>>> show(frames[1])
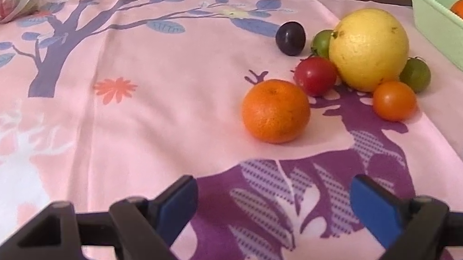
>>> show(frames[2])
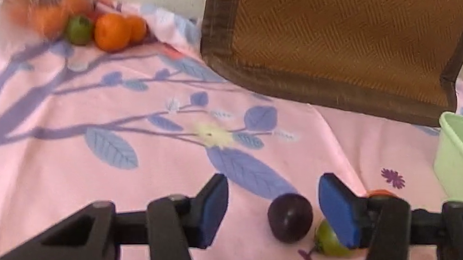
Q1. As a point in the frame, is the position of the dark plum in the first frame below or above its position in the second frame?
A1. Above.

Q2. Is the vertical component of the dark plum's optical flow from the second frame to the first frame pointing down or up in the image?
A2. Up.

